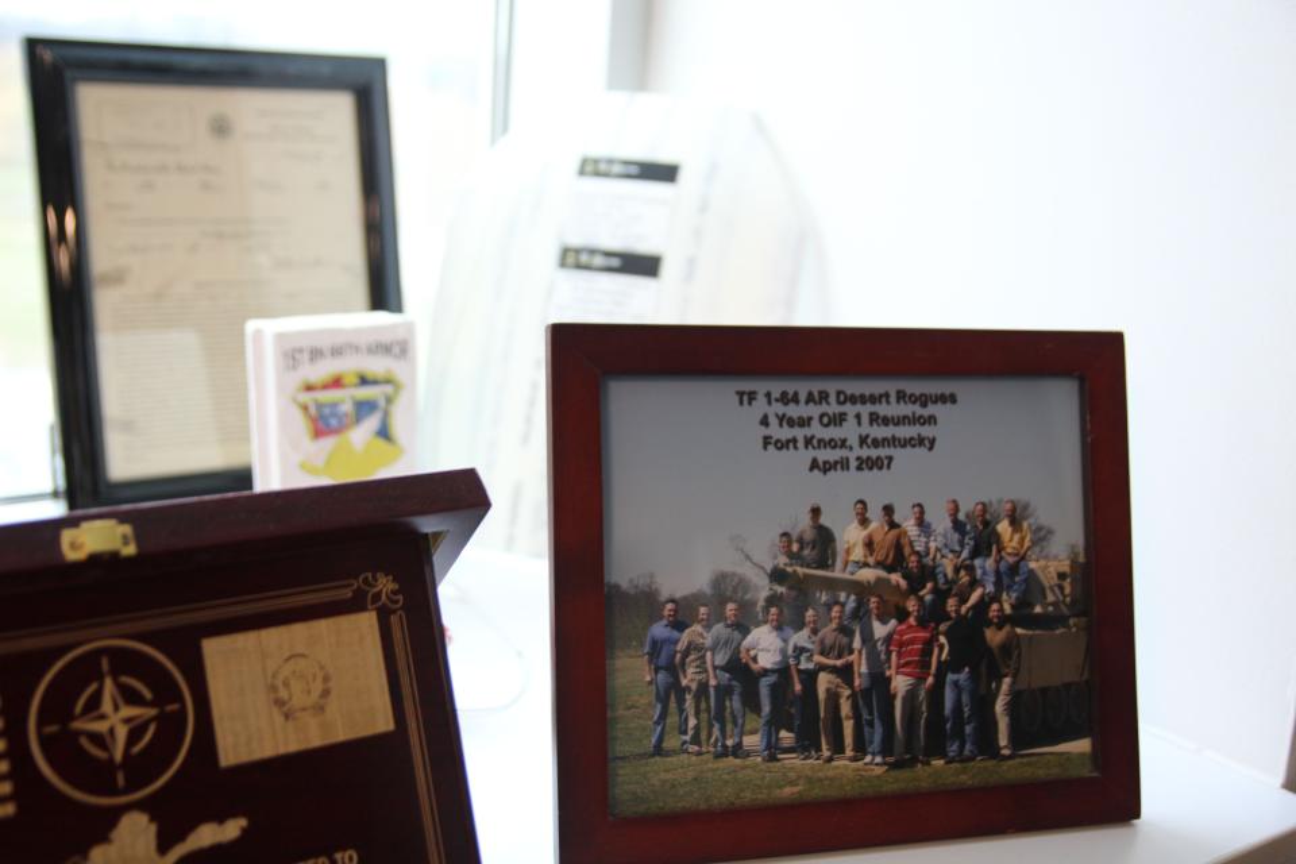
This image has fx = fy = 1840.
### From this photo, how wide is the black picture frame at pixel 70,199 in feet?
0.8

### Judging by the image, how wide do you think the white certificate paper is in feet?
0.7

### i need the depth for the white certificate paper
(in feet)
4.1

